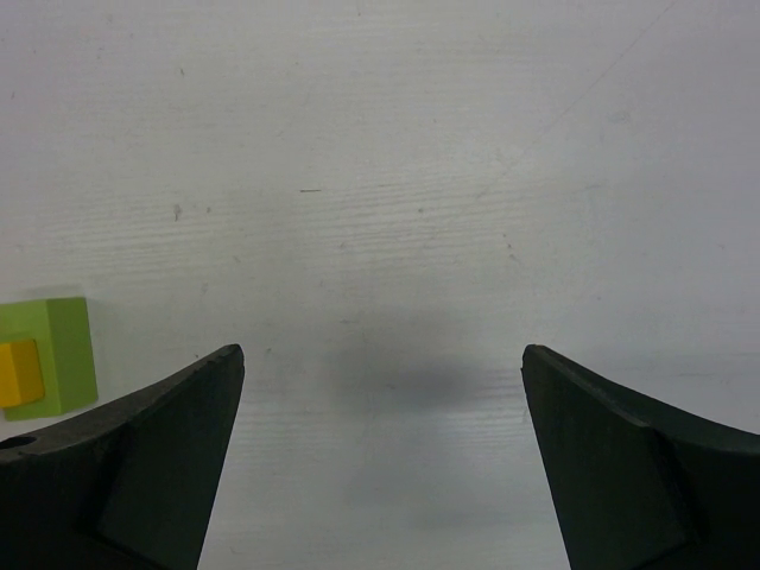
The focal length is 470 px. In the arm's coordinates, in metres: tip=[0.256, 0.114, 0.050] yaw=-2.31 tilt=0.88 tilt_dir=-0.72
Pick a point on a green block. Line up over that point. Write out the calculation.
Green block: pixel (48, 353)
Spot straight below the gripper: (389, 332)
Error right in the image: about -0.141 m
Error up in the image: about -0.008 m
Image right, in the arm's axes = (cos(yaw), sin(yaw)) = (cos(-2.31), sin(-2.31)) = (-0.674, -0.739)
Image up, in the arm's axes = (-sin(yaw), cos(yaw)) = (0.739, -0.674)
Move = error right * image right + error up * image up = -0.141 * (-0.674, -0.739) + (-0.008) * (0.739, -0.674) = (0.089, 0.110) m
New position = tip + move = (0.256, 0.114) + (0.089, 0.110) = (0.345, 0.224) m
Length of the move = sqrt(0.089^2 + 0.110^2) = 0.141 m
Already lined up (within 0.02 m)? 0.141 >= 0.02, so no
